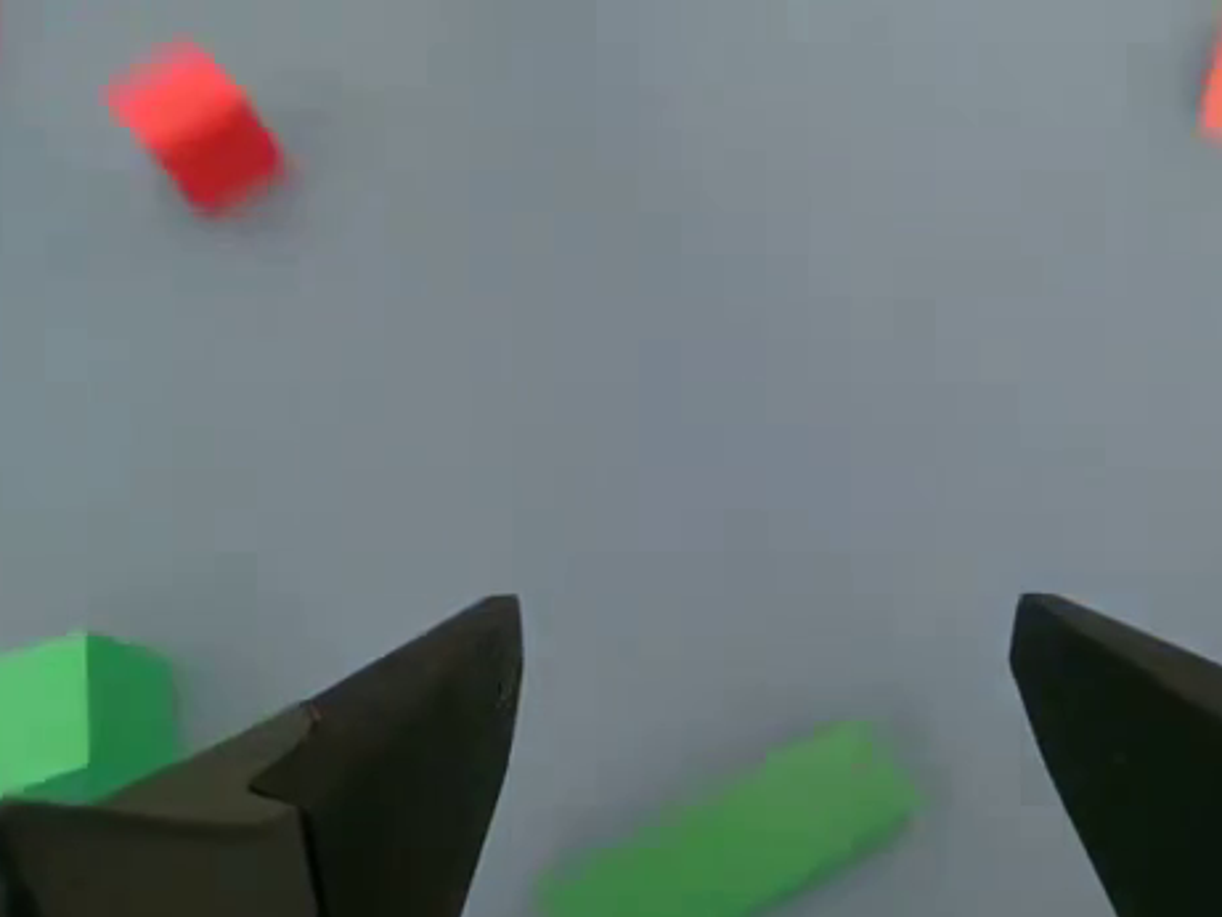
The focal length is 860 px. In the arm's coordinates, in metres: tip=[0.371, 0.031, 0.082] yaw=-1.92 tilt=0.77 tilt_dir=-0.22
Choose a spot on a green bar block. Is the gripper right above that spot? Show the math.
Green bar block: pixel (735, 836)
Spot straight below the gripper: (783, 721)
Offset right in the picture ≈ -0.010 m
Offset up in the picture ≈ -0.024 m
Picture right, in the arm's axes = (cos(yaw), sin(yaw)) = (cos(-1.92), sin(-1.92)) = (-0.342, -0.940)
Picture up, in the arm's axes = (-sin(yaw), cos(yaw)) = (0.940, -0.342)
Move = offset right × picture right + offset up × picture up = -0.010 × (-0.342, -0.940) + (-0.024) × (0.940, -0.342) = (-0.019, 0.018) m
Goal = tip + move = (0.371, 0.031) + (-0.019, 0.018) = (0.352, 0.049) m
Distance to move = √((-0.019)² + 0.018²) = 0.026 m
Lined up (within 0.02 m)? 0.026 ≥ 0.02, so no
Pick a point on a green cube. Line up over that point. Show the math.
Green cube: pixel (59, 714)
Spot straight below the gripper: (783, 721)
Offset right in the picture ≈ -0.144 m
Offset up in the picture ≈ -0.002 m
Picture right, in the arm's axes = (cos(yaw), sin(yaw)) = (cos(-1.92), sin(-1.92)) = (-0.342, -0.940)
Picture up, in the arm's axes = (-sin(yaw), cos(yaw)) = (0.940, -0.342)
Move = offset right × picture right + offset up × picture up = -0.144 × (-0.342, -0.940) + (-0.002) × (0.940, -0.342) = (0.047, 0.136) m
Goal = tip + move = (0.371, 0.031) + (0.047, 0.136) = (0.418, 0.167) m
Distance to move = √(0.047² + 0.136²) = 0.144 m
Lined up already (within 0.02 m)? 0.144 ≥ 0.02, so no
